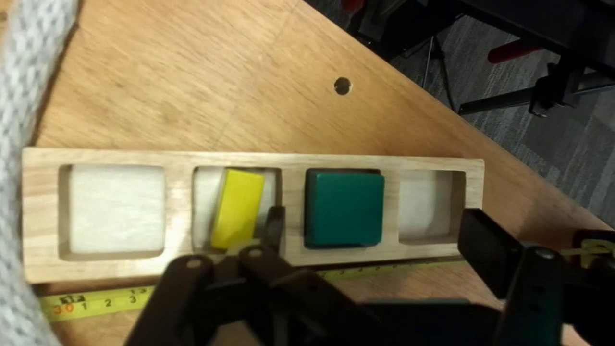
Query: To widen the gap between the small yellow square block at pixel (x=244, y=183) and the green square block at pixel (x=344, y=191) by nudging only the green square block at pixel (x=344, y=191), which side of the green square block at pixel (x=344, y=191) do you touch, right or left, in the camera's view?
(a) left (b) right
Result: a
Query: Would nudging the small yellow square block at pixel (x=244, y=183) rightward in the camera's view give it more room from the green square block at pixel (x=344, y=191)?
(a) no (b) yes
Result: a
